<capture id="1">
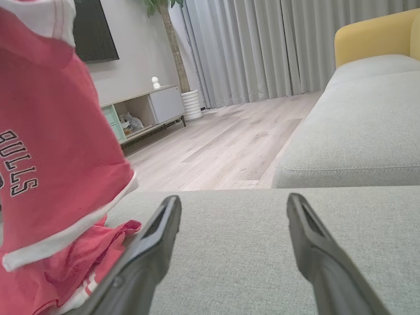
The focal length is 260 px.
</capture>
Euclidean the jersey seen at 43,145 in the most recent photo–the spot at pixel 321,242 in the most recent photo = 0.28 meters
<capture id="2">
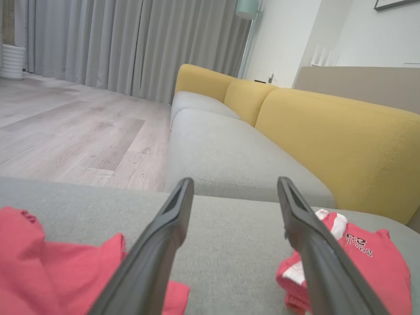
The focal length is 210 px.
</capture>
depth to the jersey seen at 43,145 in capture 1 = 0.27 meters
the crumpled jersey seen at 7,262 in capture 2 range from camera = 0.17 meters
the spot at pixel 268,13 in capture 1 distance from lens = 3.27 meters
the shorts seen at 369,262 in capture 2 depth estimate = 0.29 meters
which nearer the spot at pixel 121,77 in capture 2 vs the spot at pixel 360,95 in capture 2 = the spot at pixel 360,95 in capture 2
